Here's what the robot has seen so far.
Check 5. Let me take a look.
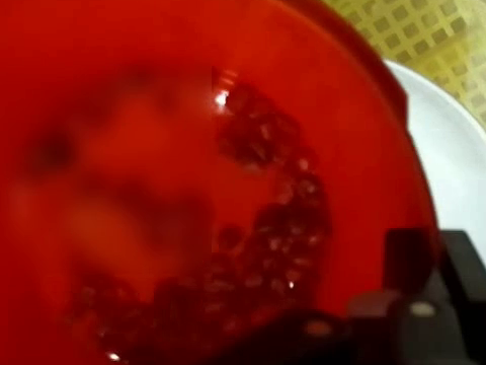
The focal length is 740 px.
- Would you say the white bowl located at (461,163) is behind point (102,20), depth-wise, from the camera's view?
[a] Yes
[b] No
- [a]
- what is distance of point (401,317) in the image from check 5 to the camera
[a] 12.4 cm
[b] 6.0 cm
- [a]
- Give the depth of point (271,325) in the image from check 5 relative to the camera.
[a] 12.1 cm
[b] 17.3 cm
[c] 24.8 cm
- [a]
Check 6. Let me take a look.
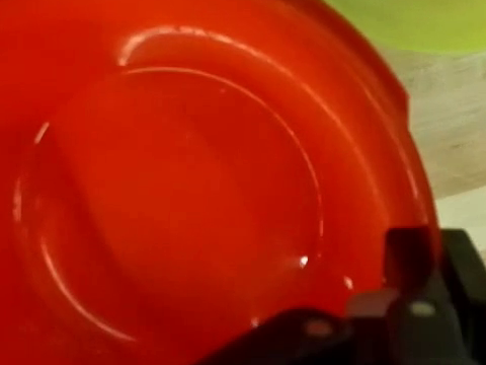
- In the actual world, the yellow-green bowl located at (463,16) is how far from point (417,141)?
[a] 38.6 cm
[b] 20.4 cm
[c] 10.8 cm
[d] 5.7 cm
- [d]
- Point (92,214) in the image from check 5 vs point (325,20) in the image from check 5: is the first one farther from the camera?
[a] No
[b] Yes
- [b]
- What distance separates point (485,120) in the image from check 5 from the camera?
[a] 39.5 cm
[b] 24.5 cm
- [a]
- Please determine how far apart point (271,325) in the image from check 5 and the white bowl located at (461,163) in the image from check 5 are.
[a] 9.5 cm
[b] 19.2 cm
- [b]
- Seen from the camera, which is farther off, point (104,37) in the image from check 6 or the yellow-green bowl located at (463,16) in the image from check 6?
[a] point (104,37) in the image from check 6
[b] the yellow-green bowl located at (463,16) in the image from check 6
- [b]
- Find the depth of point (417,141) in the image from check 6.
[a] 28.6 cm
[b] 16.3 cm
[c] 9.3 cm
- [a]
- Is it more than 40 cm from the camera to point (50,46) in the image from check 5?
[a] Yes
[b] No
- [b]
